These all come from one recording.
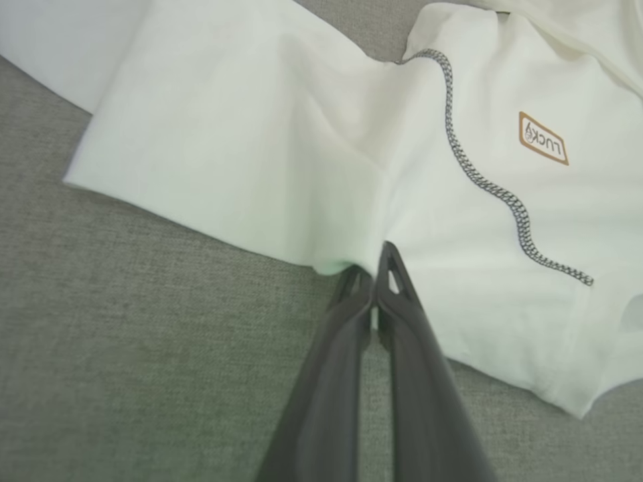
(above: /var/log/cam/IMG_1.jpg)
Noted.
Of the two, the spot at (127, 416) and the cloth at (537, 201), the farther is the cloth at (537, 201).
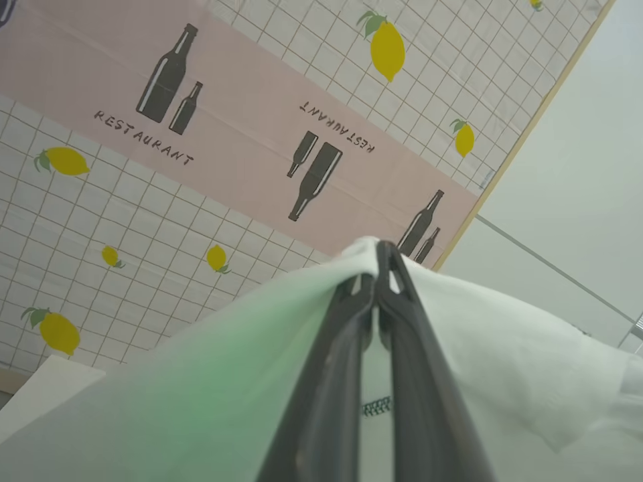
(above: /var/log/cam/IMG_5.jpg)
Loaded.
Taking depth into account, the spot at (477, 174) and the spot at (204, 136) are 23.6 inches apart.
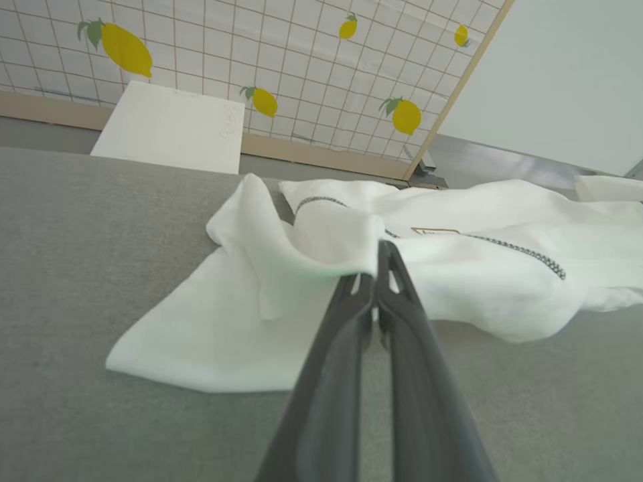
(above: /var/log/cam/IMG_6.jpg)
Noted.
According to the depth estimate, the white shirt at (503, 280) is 5.3 inches from the camera.
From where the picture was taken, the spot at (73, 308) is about 7.4 inches away.
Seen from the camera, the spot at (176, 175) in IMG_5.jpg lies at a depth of 26.5 inches.
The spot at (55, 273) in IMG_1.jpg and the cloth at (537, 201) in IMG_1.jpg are 8.1 inches apart.
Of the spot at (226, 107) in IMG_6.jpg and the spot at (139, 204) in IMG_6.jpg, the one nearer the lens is the spot at (139, 204) in IMG_6.jpg.
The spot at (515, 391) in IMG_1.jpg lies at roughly 5.2 inches from the camera.
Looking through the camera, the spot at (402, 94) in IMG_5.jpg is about 25.7 inches away.
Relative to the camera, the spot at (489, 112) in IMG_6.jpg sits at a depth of 38.5 inches.
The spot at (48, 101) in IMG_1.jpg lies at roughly 5.5 inches from the camera.
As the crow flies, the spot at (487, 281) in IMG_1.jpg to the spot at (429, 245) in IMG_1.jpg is 1.3 inches.
